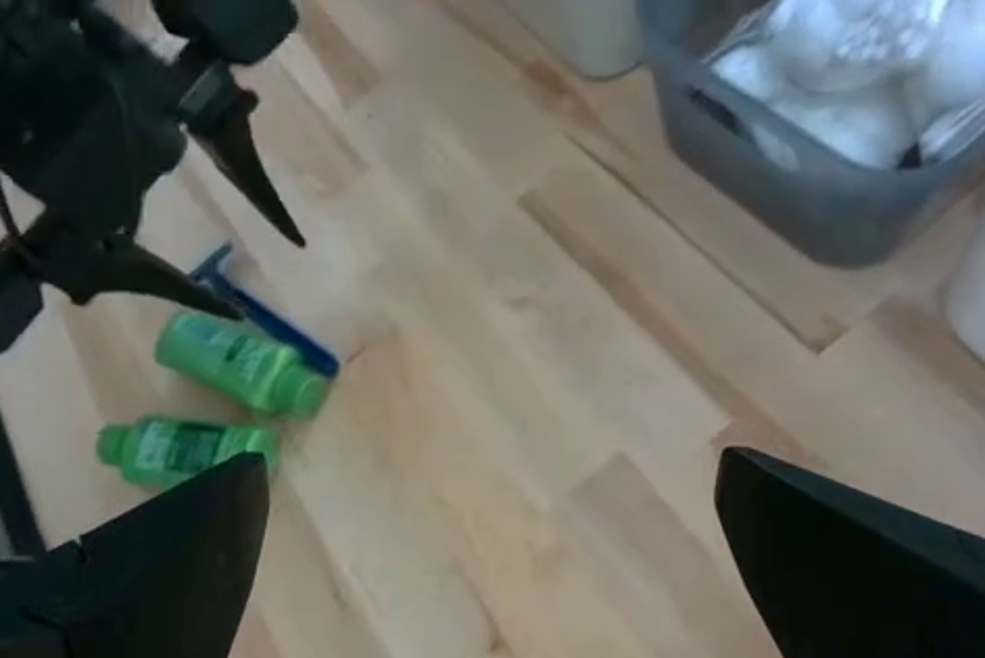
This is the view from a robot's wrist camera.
**Question:** Can you see if the blue razor located at [270, 318] is left of the fingertips? (yes/no)
**Answer:** yes

**Question:** Along the direction of approach, how far does the blue razor located at [270, 318] lie ahead of the tips?
**Answer:** approx. 10.4 inches

